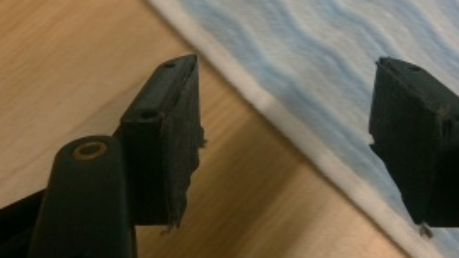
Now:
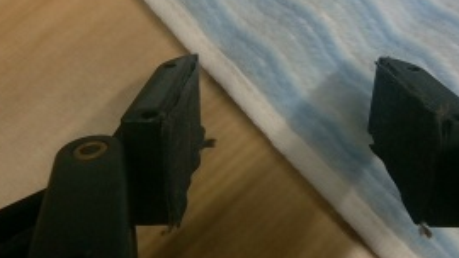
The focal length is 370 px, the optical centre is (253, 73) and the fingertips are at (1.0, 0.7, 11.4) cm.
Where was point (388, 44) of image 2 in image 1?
[335, 16]
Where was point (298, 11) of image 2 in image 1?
out of view
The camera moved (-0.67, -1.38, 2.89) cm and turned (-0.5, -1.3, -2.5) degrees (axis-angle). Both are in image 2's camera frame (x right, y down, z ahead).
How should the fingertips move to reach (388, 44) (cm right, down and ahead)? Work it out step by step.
Match in image 1: (335, 16)
Lens distortion: small
Corrected for the turn = (335, 16) rotated by (0.5, 1.3, 2.5) degrees = (346, 16)
Disparity in x = 346 − 388 = -42 px
Pixels from centre = 346 − 253 = 93 px
Depth = (focal length × move right − pixels from centre × move ahead) ÷ disparity = (370 × (-0.67) − 93 × 2.89) ÷ (-42) = (-247.9 − 268.77) ÷ (-42) = -516.67 ÷ (-42) = 12.3 cm
Right of the camera = (x − centre x) × depth ÷ focal length = (388 − 253) × 12.3 ÷ 370 = 4.5 cm
Down from the camera = (y − centre y) × depth ÷ focal length = (44 − 73) × 12.3 ÷ 370 = -1.0 cm
From the fingertips = (right, down, depth) − fingertips = (4.5, -1.0, 12.3) − (1.0, 0.7, 11.4) = (3.5, -1.7, 0.9) cm
If I closed now, would that point be between the fingertips? maybe
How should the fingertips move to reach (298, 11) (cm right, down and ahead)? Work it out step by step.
Match in image 1: out of view, so can't triangulate
Estimated depth ≈ 12.3 cm
Right of the camera = (x − centre x) × depth ÷ focal length = (298 − 253) × 12.3 ÷ 370 = 1.5 cm
Down from the camera = (y − centre y) × depth ÷ focal length = (11 − 73) × 12.3 ÷ 370 = -2.1 cm
From the fingertips = (right, down, depth) − fingertips = (1.5, -2.1, 12.3) − (1.0, 0.7, 11.4) = (0.5, -2.8, 0.9) cm
If I closed now, would that point be between the fingertips? no
